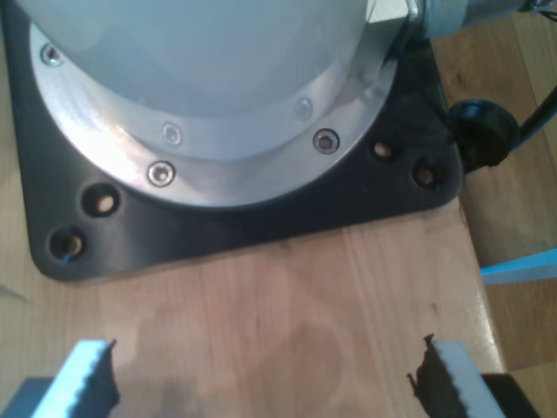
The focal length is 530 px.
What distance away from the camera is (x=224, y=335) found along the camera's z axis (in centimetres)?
17.6

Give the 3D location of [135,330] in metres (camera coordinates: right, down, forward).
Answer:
(-0.047, 0.039, 0.176)

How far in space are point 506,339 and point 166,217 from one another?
0.988 m

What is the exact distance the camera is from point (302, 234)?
17.8 centimetres

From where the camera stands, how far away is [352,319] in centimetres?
17.8

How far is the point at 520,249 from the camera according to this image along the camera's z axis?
103.2 centimetres

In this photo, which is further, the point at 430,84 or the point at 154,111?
the point at 430,84

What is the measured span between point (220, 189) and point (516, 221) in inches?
39.42

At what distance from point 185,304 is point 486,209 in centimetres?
96.9

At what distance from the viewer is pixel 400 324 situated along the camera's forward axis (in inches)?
7.03

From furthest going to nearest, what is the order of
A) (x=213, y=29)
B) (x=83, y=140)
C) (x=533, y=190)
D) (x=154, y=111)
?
1. (x=533, y=190)
2. (x=83, y=140)
3. (x=154, y=111)
4. (x=213, y=29)

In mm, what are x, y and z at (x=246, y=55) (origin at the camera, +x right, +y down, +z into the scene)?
(-5, -25, 83)

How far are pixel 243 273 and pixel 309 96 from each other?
85 mm

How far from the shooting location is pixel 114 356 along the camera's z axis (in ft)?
0.572

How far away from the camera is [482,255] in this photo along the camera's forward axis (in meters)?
1.028

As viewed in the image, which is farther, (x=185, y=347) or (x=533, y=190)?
(x=533, y=190)

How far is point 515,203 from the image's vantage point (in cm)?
104.7

